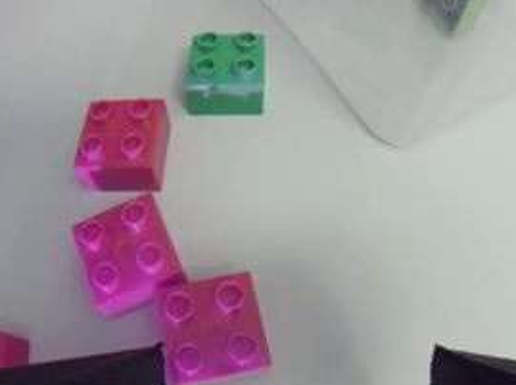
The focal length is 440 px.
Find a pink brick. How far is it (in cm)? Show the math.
Location: (215, 343)
Opposite edges: (201, 280), (221, 380)
Size in the image = sqrt((221 - 201)^2 + (380 - 280)^2) = 102 px
True size ≈ 3.1 cm
Distance from the camera = focal length * true size / size in the image = 440 * 3.1 / 102 = 13.4 cm
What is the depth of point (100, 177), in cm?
15.0
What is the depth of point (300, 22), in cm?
20.3
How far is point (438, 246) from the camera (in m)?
0.169
